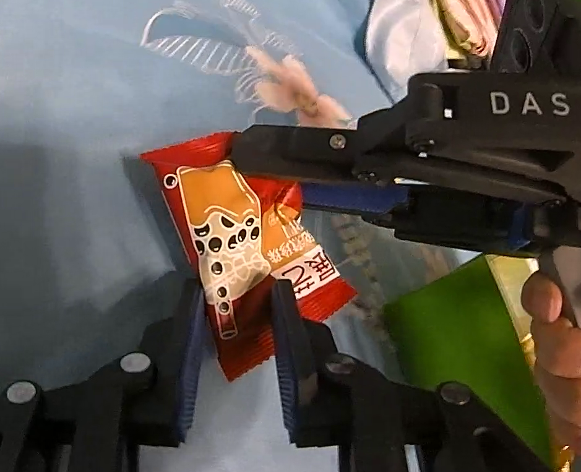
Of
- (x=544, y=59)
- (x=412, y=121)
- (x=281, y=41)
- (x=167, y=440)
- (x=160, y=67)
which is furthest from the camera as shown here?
(x=281, y=41)

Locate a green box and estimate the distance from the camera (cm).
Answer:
(465, 349), 18.7 cm

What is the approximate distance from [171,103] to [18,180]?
0.300ft

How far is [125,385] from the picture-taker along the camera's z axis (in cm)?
6.9

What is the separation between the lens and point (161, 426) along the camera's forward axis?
6.4 centimetres

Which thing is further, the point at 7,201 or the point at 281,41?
the point at 281,41

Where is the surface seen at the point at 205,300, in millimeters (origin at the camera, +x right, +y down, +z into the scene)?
(-28, 22, 122)

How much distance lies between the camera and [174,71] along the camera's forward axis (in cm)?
18.5

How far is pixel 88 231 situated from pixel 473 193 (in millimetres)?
151

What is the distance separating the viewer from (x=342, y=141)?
115 mm

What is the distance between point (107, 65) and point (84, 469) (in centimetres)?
16.8

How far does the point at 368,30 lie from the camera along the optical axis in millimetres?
475

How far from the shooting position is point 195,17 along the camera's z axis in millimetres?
225

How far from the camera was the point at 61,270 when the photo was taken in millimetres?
102

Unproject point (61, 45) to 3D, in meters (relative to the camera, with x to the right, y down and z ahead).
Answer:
(-0.104, -0.086, 0.135)

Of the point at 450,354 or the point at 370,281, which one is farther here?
the point at 370,281

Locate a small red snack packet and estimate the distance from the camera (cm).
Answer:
(236,250), 12.8 cm

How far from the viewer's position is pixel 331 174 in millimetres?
121

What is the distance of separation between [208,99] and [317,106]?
0.380 ft
